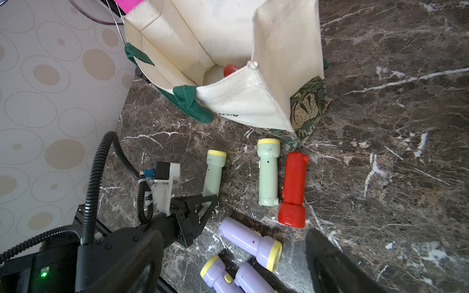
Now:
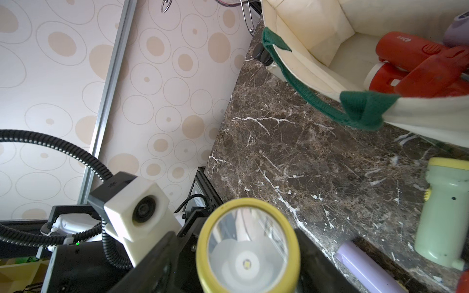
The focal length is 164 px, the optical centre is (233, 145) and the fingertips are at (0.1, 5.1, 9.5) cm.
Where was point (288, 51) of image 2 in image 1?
[151, 65]
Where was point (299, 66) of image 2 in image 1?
[157, 75]
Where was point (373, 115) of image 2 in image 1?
[190, 100]
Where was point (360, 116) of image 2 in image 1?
[185, 103]
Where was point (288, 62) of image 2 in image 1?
[148, 72]
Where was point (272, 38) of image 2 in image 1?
[133, 52]
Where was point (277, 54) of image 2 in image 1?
[137, 64]
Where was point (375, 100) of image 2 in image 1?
[186, 89]
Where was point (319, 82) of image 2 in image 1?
[171, 86]
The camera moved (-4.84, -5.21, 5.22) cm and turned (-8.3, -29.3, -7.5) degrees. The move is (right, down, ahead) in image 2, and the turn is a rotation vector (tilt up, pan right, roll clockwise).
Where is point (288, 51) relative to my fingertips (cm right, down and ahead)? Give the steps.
Match in image 1: (151, 65)
Lens distortion: small
Corrected for the turn = (151, 65) rotated by (8.3, 29.3, 7.5) degrees = (250, 38)
Parallax in x = 250 - 288 = -38 px
Pixels from centre = 250 - 233 = 17 px
Depth = (focal length * move right - pixels from centre * move ahead) / parallax = (164 * (-4.84) - 17 * 5.22) / (-38) = (-793.76 - 88.74) / (-38) = -882.5 / (-38) = 23.2 cm
Right of the camera ~ 7.8 cm
Down from the camera ~ -12.4 cm
From the fingertips = (right, down, depth) - fingertips = (7.8, -12.4, 23.2) - (0.1, 5.1, 9.5) = (7.7, -17.5, 13.7) cm
Between the fingers? no
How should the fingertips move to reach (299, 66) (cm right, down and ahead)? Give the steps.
Match in image 1: (157, 75)
Lens distortion: small
Corrected for the turn = (157, 75) rotated by (8.3, 29.3, 7.5) degrees = (255, 48)
Parallax in x = 255 - 299 = -44 px
Pixels from centre = 255 - 233 = 22 px
Depth = (focal length * move right - pixels from centre * move ahead) / parallax = (164 * (-4.84) - 22 * 5.22) / (-44) = (-793.76 - 114.84) / (-44) = -908.6 / (-44) = 20.7 cm
Right of the camera ~ 8.3 cm
Down from the camera ~ -9.3 cm
From the fingertips = (right, down, depth) - fingertips = (8.3, -9.3, 20.7) - (0.1, 5.1, 9.5) = (8.2, -14.4, 11.2) cm
Between the fingers? no
